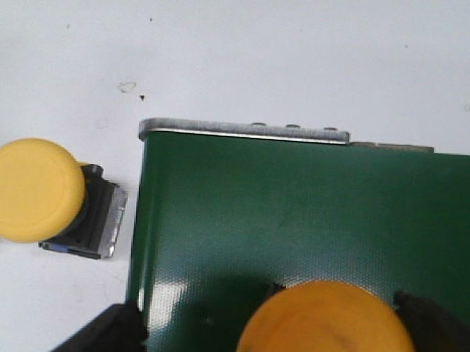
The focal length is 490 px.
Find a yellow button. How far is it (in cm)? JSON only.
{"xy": [28, 190], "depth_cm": 17.5}
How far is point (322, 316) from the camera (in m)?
0.105
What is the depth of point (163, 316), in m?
0.175
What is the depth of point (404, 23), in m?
0.272
